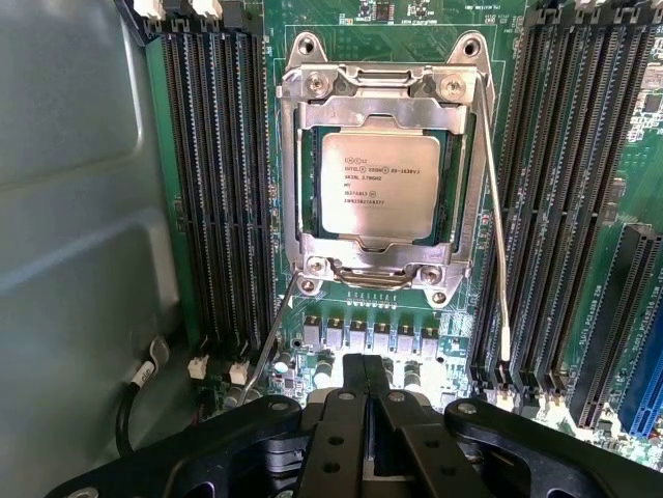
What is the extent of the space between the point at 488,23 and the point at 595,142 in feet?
0.179

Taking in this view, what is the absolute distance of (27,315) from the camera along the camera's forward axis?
11.9 centimetres

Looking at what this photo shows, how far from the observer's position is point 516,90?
0.451 feet

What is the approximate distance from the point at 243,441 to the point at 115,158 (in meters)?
0.114

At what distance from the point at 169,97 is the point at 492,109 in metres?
0.120

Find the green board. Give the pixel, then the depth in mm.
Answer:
(311,22), 142 mm

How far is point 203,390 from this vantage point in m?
0.220

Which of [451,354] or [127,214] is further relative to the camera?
[451,354]

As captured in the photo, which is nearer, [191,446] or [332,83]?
[191,446]

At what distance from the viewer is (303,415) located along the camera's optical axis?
0.351 ft

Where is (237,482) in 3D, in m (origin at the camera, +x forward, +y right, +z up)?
(0.092, -0.021, -0.052)

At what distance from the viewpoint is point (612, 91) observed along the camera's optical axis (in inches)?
5.21

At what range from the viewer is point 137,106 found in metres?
0.157

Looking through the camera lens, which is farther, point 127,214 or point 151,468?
point 127,214

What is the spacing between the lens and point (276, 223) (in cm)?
17.4

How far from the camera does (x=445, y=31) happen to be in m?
0.136

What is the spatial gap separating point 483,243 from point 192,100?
0.418 feet

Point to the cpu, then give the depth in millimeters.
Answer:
[379,184], 152 millimeters

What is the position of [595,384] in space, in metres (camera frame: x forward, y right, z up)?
(0.171, 0.112, -0.056)
